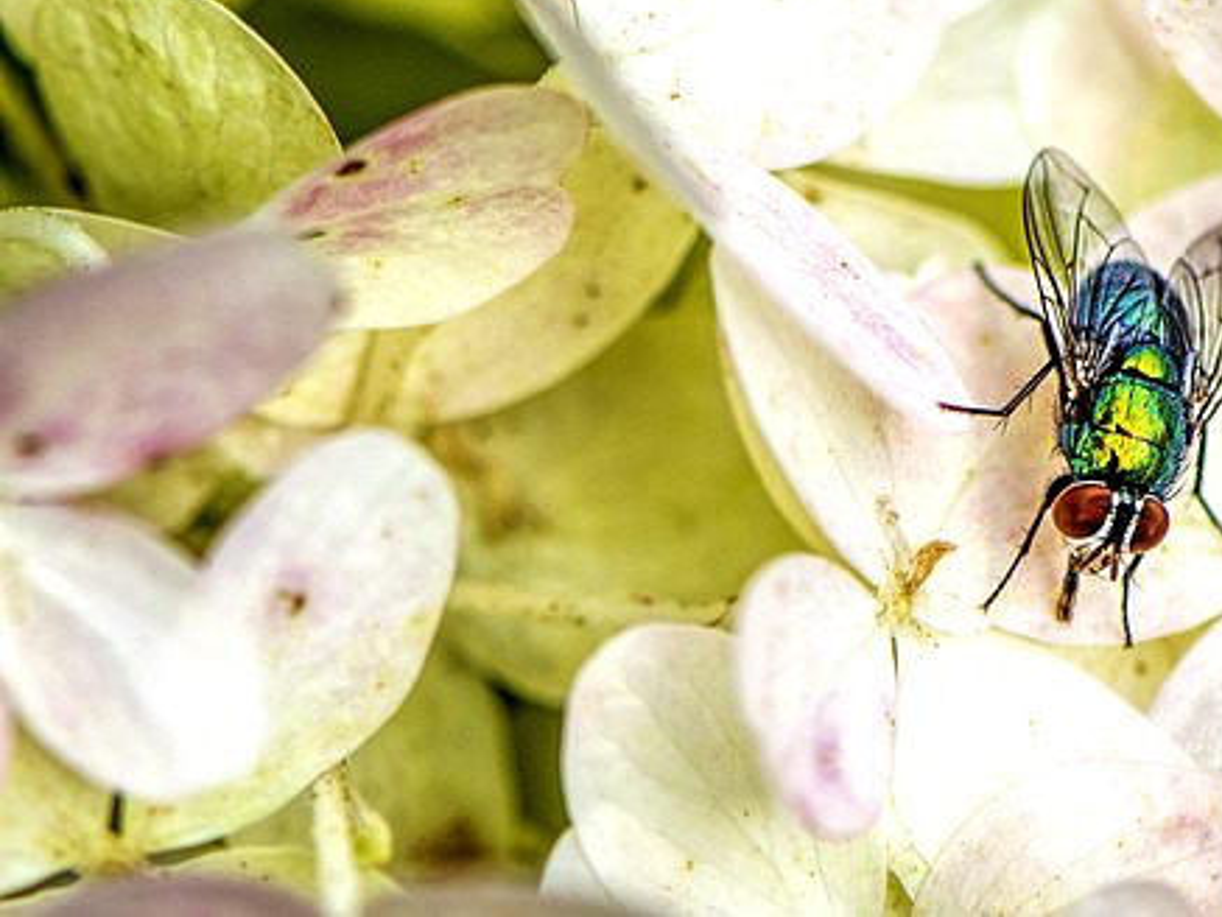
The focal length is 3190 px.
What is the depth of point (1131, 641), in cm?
7.4
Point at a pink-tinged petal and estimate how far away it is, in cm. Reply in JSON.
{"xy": [767, 233], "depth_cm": 6.8}
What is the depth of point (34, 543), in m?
0.06
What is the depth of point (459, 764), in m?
0.08
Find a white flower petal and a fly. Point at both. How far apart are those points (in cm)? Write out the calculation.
White flower petal: pixel (328, 610), depth ≈ 6.6 cm
Fly: pixel (1125, 367), depth ≈ 7.7 cm
Difference across the image ≈ 1.8 cm
Depth difference = 7.7 - 6.6 = 1.1 cm
Distance = sqrt(difference across the image^2 + depth difference^2) = sqrt(1.8^2 + 1.1^2) = 2.1 cm
